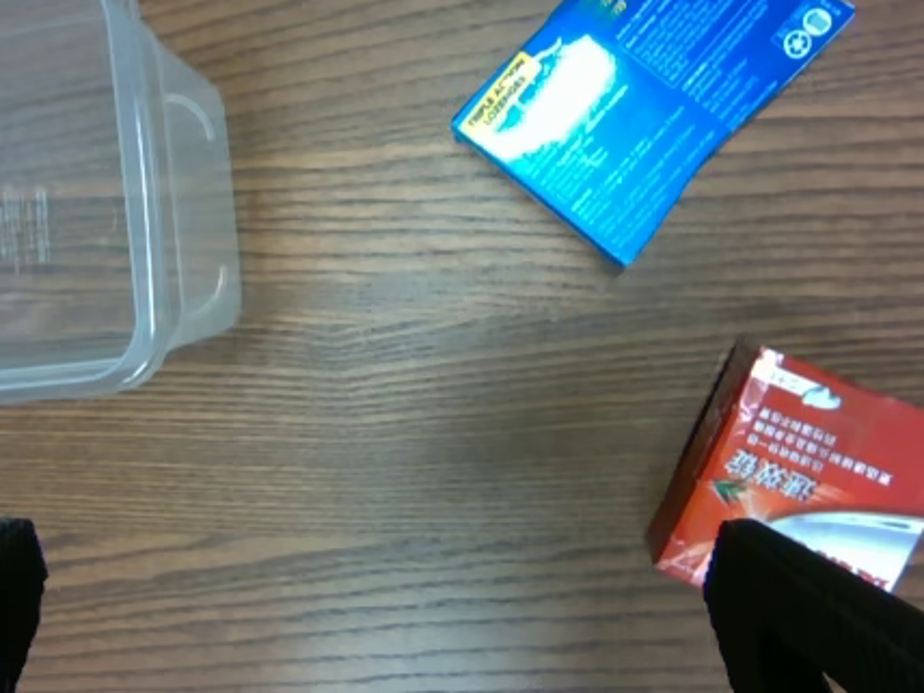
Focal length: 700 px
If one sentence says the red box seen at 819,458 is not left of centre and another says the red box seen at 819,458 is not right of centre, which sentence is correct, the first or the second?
The first.
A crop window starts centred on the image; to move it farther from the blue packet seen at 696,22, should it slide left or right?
Left.
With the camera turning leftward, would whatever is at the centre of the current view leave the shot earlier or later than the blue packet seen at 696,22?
Later.
